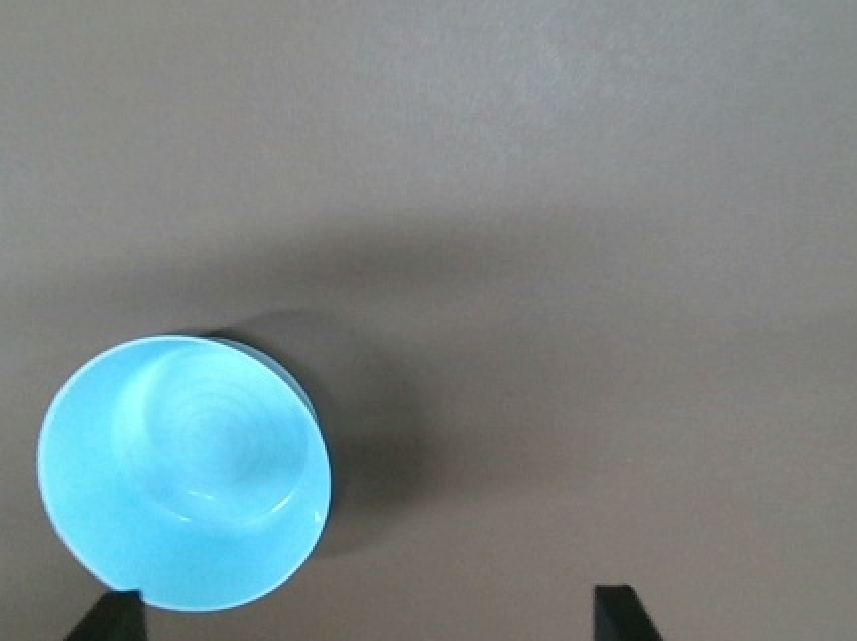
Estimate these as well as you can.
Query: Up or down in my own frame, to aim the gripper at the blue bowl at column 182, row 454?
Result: down
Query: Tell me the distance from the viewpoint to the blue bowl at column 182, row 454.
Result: approximately 14.3 in
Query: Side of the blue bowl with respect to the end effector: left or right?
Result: left
